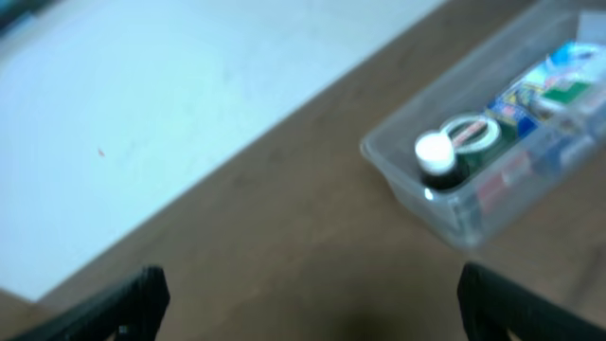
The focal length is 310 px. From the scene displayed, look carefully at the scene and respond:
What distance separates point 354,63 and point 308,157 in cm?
27.8

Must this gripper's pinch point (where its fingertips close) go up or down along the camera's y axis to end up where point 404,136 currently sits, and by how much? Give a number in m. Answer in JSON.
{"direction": "up", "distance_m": 0.074}

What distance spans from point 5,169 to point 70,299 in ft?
0.925

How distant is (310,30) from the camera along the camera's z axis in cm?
61.8

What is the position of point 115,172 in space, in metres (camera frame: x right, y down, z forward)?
(-0.384, 0.003, 0.617)

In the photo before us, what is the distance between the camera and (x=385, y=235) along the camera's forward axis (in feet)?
1.197

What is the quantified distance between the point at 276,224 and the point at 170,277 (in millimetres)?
206

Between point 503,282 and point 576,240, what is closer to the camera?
point 503,282

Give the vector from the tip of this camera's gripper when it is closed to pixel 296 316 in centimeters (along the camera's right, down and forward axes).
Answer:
(-0.9, 13.2, 25.3)

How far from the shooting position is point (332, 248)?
0.388 m

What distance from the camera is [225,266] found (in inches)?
18.10

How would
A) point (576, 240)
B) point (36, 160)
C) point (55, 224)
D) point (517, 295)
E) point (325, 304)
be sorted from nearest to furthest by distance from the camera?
point (517, 295) < point (576, 240) < point (325, 304) < point (36, 160) < point (55, 224)

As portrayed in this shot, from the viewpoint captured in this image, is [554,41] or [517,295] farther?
[554,41]

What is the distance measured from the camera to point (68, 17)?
485mm

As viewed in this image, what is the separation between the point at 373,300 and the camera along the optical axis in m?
0.319

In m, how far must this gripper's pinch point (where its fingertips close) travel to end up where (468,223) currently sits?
0.238

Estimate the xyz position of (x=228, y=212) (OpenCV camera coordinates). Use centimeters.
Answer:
(-13.7, 7.4, 55.0)

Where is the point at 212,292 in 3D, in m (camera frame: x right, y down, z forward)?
(-0.133, 0.173, 0.438)

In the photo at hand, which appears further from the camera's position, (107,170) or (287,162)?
(107,170)

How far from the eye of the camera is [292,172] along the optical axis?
537 millimetres

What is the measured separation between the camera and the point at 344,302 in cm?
33.3

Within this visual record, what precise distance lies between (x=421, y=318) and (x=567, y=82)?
0.282 metres

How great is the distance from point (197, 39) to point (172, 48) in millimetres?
47

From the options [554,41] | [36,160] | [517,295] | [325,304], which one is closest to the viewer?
[517,295]

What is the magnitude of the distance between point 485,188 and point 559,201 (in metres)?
0.104

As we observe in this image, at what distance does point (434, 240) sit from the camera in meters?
0.332

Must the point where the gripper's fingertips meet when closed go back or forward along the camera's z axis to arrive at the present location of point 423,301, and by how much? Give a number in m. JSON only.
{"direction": "forward", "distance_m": 0.200}
